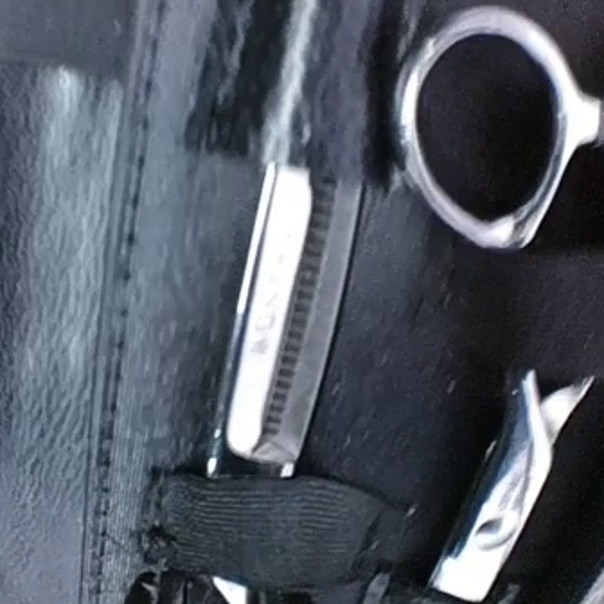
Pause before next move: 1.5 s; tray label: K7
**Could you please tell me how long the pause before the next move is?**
1.5 s

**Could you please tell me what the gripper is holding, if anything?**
The gripper isn't visibly holding anything.

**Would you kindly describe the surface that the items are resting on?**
A black, leather-like case

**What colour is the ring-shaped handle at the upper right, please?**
The ring-shaped handle is silver.

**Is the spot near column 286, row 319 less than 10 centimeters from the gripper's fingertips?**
yes

